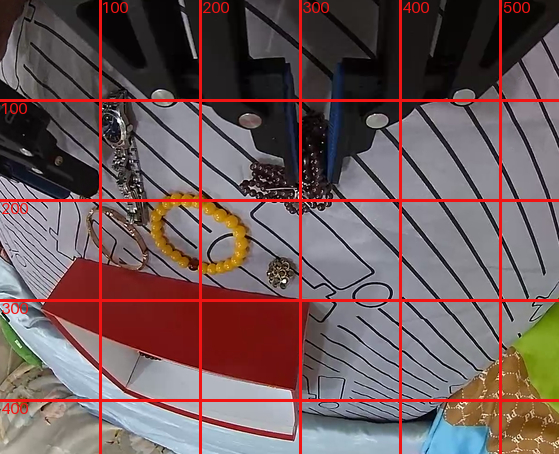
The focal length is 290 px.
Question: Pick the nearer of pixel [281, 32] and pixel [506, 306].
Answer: pixel [281, 32]

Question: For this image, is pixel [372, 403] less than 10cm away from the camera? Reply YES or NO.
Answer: NO

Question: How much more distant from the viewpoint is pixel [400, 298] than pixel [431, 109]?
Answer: around 6.8cm

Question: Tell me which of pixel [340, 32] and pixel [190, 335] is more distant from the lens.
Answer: pixel [190, 335]

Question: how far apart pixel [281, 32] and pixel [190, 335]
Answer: around 17.2cm

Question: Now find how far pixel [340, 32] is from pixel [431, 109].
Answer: around 5.1cm

